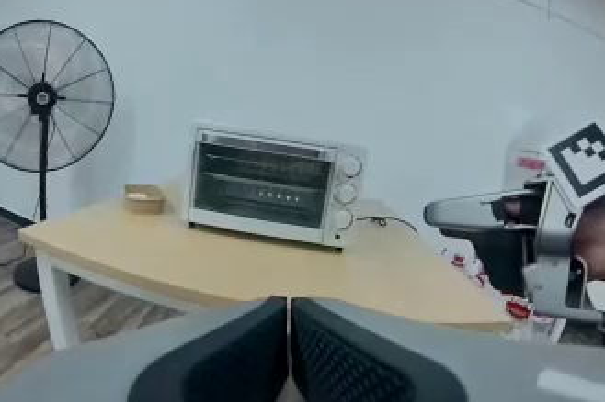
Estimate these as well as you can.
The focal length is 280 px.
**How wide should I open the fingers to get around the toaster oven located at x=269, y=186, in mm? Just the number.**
239

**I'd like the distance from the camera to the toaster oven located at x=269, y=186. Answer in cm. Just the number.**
68.0

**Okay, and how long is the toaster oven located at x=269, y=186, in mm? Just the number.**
410

